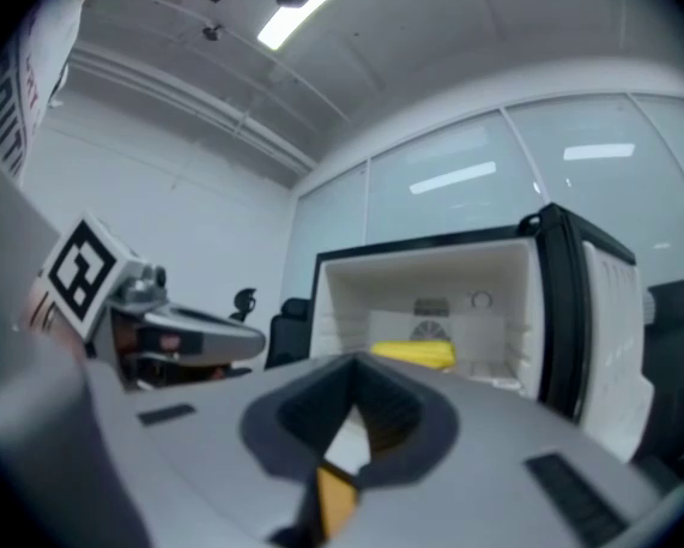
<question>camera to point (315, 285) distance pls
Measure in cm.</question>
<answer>38 cm.</answer>
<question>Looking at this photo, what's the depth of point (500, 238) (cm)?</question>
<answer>18 cm.</answer>
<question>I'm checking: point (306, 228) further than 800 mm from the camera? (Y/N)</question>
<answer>Y.</answer>
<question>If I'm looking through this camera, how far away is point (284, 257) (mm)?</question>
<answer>2043 mm.</answer>
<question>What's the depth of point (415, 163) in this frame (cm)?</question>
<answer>106 cm.</answer>
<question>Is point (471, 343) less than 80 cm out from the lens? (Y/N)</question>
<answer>Y.</answer>
